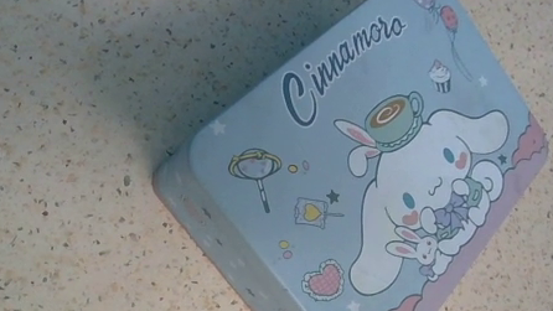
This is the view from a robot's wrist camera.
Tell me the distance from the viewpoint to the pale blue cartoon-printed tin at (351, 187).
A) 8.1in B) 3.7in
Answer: A)
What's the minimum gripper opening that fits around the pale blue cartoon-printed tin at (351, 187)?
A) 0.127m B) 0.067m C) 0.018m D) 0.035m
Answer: A)
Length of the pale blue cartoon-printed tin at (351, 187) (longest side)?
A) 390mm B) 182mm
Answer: B)
